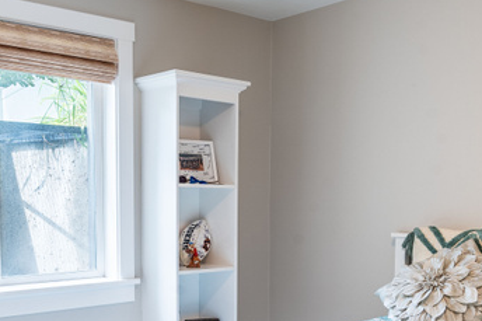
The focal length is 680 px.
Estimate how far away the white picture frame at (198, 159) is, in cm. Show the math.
Edge pixels: (198, 140), (198, 184)
Real size: about 23.1 cm
Size in pixels = 184 - 140 = 44 px
Depth = focal length * real size / size in pixels = 680 * 23.1 / 44 = 357.0 cm
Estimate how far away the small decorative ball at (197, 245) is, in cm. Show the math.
Edge pixels: (199, 218), (196, 268)
Real size: about 26.2 cm
Size in pixels = sqrt((199 - 196)^2 + (268 - 218)^2) = 50 px
Depth = focal length * real size / size in pixels = 680 * 26.2 / 50 = 356.3 cm
